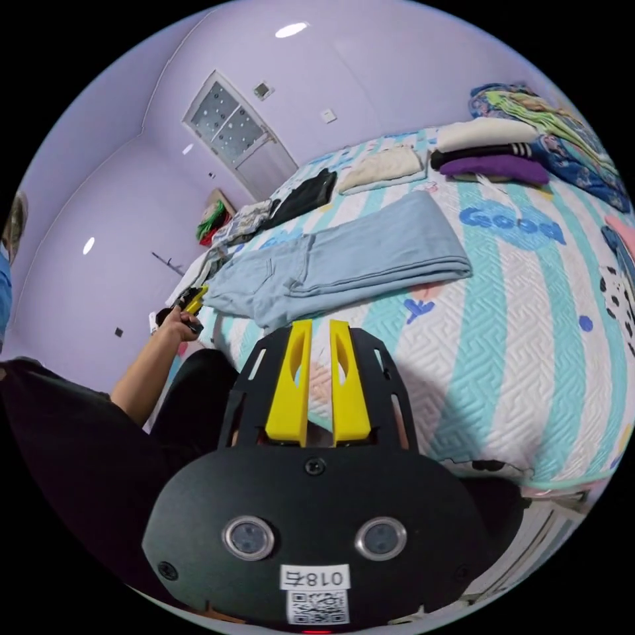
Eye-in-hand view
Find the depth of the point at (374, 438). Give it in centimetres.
Looking through the camera, the point at (374, 438) is about 6.0 cm away.
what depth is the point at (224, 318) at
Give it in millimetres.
The point at (224, 318) lies at roughly 521 mm from the camera.
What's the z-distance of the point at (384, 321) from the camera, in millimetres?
Looking through the camera, the point at (384, 321) is about 251 mm away.
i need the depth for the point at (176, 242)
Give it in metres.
In this image, the depth of the point at (176, 242) is roughly 1.861 m.
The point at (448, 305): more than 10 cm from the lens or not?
yes
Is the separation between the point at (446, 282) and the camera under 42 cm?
yes
